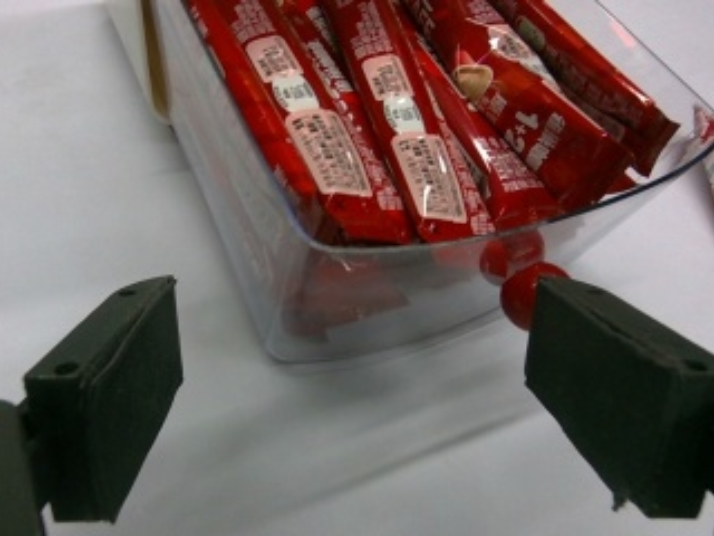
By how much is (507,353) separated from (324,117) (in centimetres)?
8.7

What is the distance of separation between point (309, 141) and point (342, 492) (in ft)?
0.27

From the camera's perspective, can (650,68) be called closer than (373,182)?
No

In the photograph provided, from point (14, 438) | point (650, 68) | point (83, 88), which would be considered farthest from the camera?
point (83, 88)

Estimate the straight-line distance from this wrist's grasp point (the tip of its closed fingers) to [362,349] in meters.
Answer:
0.03

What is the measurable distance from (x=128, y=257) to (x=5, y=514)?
4.38 inches

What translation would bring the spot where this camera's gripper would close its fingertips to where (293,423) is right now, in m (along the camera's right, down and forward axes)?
(-0.017, 0.033, 0.008)

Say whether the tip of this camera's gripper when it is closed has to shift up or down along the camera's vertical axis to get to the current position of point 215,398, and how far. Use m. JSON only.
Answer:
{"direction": "down", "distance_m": 0.027}

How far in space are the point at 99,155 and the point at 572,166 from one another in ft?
0.53

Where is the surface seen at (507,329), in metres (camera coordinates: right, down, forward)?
(0.046, 0.019, 0.153)

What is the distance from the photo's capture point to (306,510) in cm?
10.9

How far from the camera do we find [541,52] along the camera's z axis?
150 mm

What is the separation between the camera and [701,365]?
6.9cm

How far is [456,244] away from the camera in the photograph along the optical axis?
0.09m

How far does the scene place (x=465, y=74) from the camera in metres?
0.15

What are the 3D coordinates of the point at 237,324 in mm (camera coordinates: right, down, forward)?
(-35, 16, 137)

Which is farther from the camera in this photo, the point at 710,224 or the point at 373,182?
the point at 710,224

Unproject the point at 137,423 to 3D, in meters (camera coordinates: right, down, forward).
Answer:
(-0.035, 0.025, 0.074)

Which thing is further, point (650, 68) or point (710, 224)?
point (710, 224)

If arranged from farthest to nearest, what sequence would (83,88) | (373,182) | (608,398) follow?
(83,88), (373,182), (608,398)

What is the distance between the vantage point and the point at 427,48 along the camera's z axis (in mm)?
159

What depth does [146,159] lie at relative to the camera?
17.7 cm

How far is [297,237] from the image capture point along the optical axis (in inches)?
3.16

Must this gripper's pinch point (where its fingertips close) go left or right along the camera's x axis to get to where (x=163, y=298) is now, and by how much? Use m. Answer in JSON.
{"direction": "left", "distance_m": 0.036}

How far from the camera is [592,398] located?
0.269 ft

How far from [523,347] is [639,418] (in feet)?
0.26

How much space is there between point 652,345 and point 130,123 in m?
0.19
